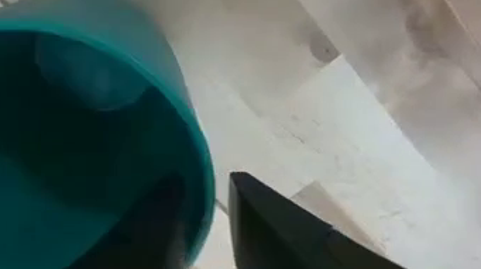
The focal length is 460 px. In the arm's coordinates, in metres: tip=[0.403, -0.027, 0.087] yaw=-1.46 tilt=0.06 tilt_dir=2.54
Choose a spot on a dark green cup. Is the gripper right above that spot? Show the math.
Dark green cup: pixel (30, 135)
Where the gripper would land: (207, 70)
Offset right in the picture ≈ -0.065 m
Offset up in the picture ≈ -0.016 m
Picture right, in the arm's axes = (cos(yaw), sin(yaw)) = (cos(-1.46), sin(-1.46)) = (0.111, -0.994)
Picture up, in the arm's axes = (-sin(yaw), cos(yaw)) = (0.994, 0.111)
Move = offset right × picture right + offset up × picture up = -0.065 × (0.111, -0.994) + (-0.016) × (0.994, 0.111) = (-0.023, 0.063) m
Target = tip + move = (0.403, -0.027) + (-0.023, 0.063) = (0.380, 0.036) m
Length of the move = √((-0.023)² + 0.063²) = 0.067 m
Lined up (within 0.02 m)? 0.067 ≥ 0.02, so no
